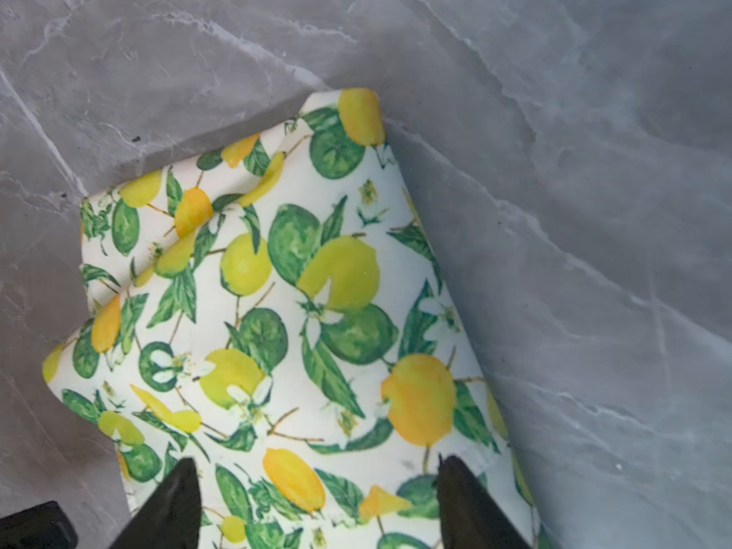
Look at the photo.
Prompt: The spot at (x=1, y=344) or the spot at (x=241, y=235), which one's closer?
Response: The spot at (x=241, y=235).

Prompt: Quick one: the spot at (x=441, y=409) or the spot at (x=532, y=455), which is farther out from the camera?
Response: The spot at (x=532, y=455).

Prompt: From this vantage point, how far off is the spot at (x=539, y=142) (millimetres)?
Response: 157 mm.

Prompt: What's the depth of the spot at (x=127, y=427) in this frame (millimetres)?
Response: 183 mm.

